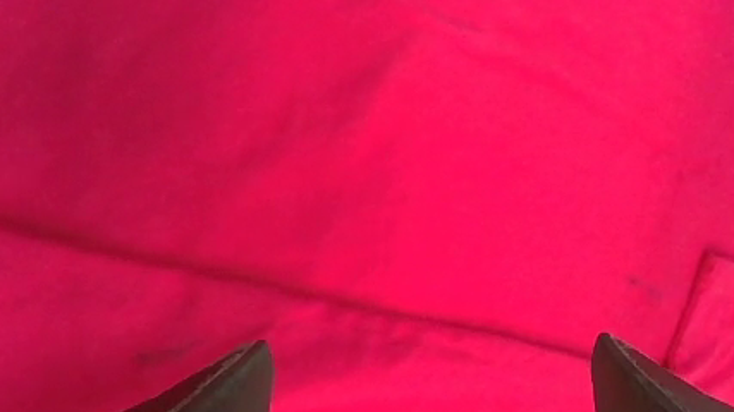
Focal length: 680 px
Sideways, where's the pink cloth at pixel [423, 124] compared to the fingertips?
Left: 0.3cm

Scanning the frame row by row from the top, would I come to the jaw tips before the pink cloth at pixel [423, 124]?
No

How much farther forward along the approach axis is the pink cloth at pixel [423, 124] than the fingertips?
~14.5cm

